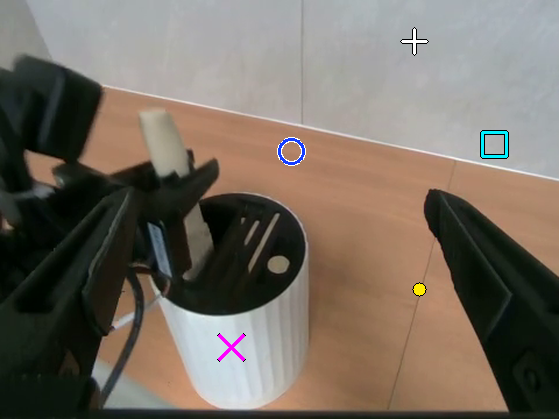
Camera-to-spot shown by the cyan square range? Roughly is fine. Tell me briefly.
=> Maybe 68 cm.
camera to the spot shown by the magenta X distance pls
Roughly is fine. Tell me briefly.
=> About 33 cm.
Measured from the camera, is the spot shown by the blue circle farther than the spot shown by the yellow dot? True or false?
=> True.
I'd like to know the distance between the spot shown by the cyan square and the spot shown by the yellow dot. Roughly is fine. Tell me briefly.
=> Approximately 32 cm.
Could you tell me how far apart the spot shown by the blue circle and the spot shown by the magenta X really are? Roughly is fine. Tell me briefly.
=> ~50 cm
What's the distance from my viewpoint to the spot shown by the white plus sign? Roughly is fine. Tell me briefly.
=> Around 61 cm.
